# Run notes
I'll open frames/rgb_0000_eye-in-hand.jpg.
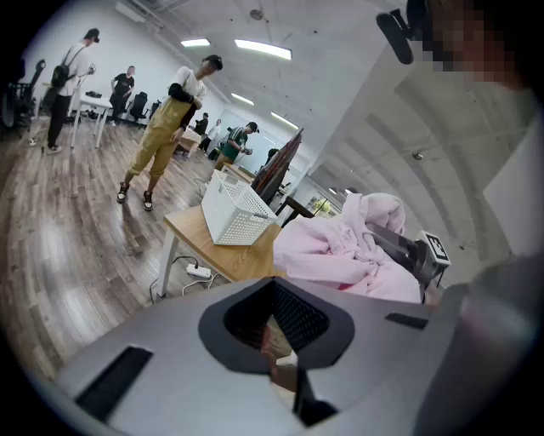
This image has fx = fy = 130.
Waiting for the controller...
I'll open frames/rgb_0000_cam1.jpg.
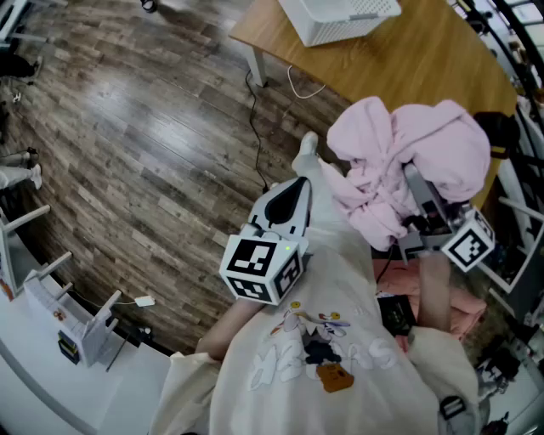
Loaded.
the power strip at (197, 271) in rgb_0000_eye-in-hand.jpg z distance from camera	1.0 metres
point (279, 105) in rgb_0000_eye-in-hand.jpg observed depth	4.1 metres
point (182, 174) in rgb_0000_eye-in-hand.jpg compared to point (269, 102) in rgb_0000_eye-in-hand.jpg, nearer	Point (182, 174) in rgb_0000_eye-in-hand.jpg
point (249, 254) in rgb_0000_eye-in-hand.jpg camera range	0.6 metres
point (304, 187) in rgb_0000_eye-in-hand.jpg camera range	6.1 metres
